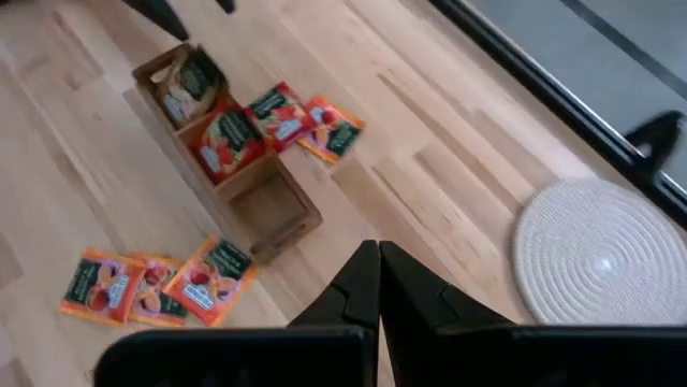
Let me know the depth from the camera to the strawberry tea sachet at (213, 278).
about 359 mm

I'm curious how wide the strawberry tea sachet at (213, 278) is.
about 66 mm

